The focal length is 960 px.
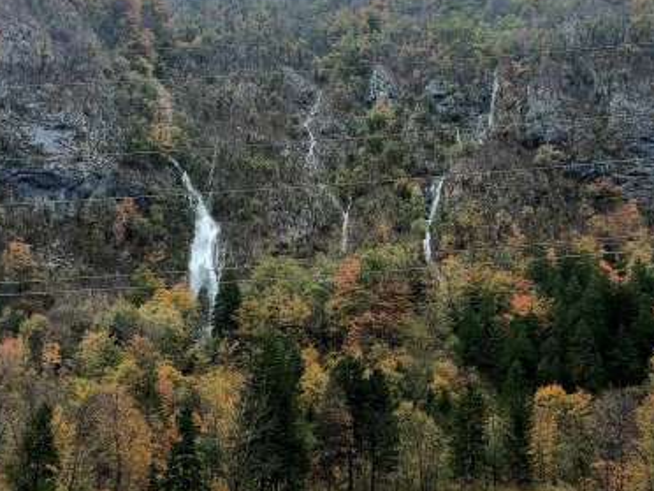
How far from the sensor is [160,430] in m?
72.6

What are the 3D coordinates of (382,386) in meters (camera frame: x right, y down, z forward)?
(3.79, 9.79, 66.39)

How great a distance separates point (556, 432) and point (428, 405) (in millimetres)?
16268

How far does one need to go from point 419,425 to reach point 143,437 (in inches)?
777

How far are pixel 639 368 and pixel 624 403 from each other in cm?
1456

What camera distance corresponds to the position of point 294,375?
69151 mm

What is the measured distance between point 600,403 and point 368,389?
654 inches

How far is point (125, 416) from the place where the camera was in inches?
2691

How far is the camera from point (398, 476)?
62385 millimetres

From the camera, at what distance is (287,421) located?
212 ft

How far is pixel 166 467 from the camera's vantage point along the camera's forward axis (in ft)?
217

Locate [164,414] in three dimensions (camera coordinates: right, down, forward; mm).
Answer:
(-13147, 13660, 76585)

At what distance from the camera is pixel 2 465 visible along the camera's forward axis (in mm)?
63722

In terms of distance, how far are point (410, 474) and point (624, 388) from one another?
24.9 m

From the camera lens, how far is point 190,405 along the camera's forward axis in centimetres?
7518

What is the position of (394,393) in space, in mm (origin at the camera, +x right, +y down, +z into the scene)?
(5289, 11709, 75694)

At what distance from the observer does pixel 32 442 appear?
61713mm

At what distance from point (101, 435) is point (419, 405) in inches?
1026
